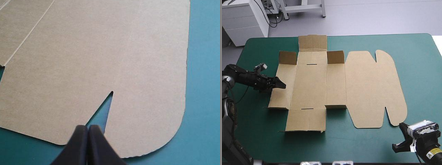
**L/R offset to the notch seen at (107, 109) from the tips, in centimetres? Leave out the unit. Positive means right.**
+2.9

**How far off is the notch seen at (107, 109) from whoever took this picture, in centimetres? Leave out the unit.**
28.0

